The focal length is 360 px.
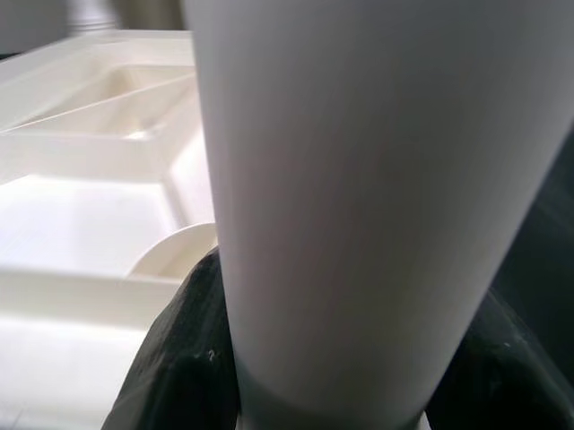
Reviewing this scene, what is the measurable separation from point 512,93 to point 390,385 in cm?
4.4

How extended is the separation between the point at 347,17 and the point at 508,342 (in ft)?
0.174

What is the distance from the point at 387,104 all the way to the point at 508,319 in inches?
1.66

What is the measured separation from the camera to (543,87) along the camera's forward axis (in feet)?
0.143

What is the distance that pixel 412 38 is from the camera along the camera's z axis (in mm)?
39

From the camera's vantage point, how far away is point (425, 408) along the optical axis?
2.42 inches

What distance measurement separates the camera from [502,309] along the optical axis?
0.197 ft

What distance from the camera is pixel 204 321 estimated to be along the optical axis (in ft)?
0.194

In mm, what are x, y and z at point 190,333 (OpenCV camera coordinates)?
(-15, 20, 58)

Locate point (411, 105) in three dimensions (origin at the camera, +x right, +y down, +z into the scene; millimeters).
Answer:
(15, -12, 42)

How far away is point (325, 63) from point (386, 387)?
47 millimetres

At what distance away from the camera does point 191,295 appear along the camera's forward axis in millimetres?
63

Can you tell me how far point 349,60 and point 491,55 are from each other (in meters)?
0.016

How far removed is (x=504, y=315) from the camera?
2.33 inches

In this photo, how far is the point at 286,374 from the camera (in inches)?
2.24

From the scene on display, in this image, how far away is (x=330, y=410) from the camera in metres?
0.057

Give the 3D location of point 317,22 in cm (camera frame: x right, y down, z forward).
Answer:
(0.3, -2.1, 4.0)

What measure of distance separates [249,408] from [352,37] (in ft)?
0.199
